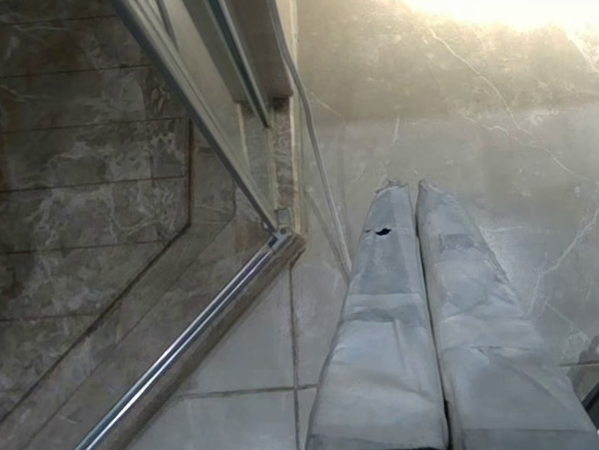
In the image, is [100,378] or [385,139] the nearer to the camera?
[100,378]

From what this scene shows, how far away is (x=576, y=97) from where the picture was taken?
22.75 inches

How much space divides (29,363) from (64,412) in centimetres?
5.8

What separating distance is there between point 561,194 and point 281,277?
0.295 m

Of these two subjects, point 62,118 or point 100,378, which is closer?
point 100,378

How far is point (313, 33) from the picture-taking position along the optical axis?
63.6 cm

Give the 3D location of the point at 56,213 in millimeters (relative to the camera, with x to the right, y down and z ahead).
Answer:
(-239, -10, 578)

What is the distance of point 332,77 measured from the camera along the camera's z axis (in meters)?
0.619

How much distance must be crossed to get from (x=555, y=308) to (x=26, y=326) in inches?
19.56

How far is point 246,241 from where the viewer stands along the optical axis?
545mm

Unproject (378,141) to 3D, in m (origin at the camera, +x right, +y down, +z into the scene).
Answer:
(0.079, -0.086, 0.592)

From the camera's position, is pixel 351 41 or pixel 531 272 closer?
pixel 531 272

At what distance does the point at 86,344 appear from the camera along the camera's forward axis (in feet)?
1.760

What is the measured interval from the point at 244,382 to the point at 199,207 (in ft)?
0.573

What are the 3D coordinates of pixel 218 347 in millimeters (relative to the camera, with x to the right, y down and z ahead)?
(-78, 116, 541)

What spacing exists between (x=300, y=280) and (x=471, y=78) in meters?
0.285

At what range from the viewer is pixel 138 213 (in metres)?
0.573

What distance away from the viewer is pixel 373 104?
0.605m

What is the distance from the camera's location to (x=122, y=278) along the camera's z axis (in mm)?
553

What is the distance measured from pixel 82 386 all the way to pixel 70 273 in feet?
0.350

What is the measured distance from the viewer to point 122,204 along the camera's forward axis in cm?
57.7
